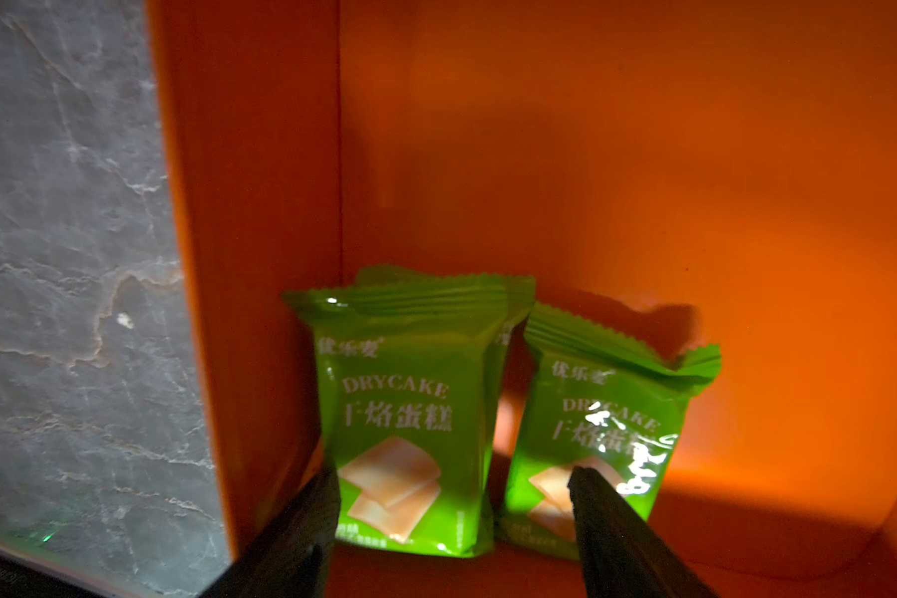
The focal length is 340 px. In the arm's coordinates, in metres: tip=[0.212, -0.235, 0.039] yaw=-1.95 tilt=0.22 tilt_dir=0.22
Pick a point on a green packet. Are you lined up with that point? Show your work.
Green packet: at (407, 339)
Going straight down, the gripper lands at: (456, 486)
Offset right in the image ≈ -0.012 m
Offset up in the image ≈ 0.043 m
Image right, in the arm's axes = (cos(yaw), sin(yaw)) = (cos(-1.95), sin(-1.95)) = (-0.370, -0.929)
Image up, in the arm's axes = (-sin(yaw), cos(yaw)) = (0.929, -0.370)
Move = offset right * image right + offset up * image up = -0.012 * (-0.370, -0.929) + 0.043 * (0.929, -0.370) = (0.044, -0.005) m
Target = tip + move = (0.212, -0.235) + (0.044, -0.005) = (0.256, -0.240) m
Distance to move = sqrt(0.044^2 + (-0.005)^2) = 0.044 m
Lined up (within 0.02 m)? 0.044 >= 0.02, so no
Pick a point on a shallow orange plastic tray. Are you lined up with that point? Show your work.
Shallow orange plastic tray: at (683, 158)
Going straight down, the gripper lands at: (456, 486)
Offset right in the image ≈ 0.058 m
Offset up in the image ≈ 0.083 m
Image right, in the arm's axes = (cos(yaw), sin(yaw)) = (cos(-1.95), sin(-1.95)) = (-0.370, -0.929)
Image up, in the arm's axes = (-sin(yaw), cos(yaw)) = (0.929, -0.370)
Move = offset right * image right + offset up * image up = 0.058 * (-0.370, -0.929) + 0.083 * (0.929, -0.370) = (0.056, -0.085) m
Target = tip + move = (0.212, -0.235) + (0.056, -0.085) = (0.268, -0.320) m
Distance to move = sqrt(0.056^2 + (-0.085)^2) = 0.102 m
Lined up (within 0.02 m)? 0.102 >= 0.02, so no
